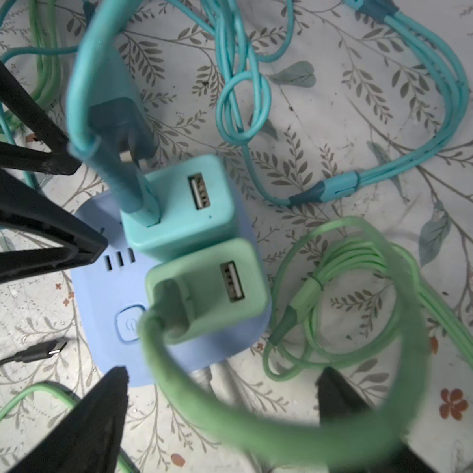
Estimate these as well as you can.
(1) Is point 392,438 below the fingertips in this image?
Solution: Yes.
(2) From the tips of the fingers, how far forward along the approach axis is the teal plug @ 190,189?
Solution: Approx. 2.7 cm.
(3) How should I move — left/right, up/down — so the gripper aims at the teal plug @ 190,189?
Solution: 1.0 cm left, 5.8 cm up.
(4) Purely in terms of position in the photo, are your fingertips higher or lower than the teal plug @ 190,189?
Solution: Lower.
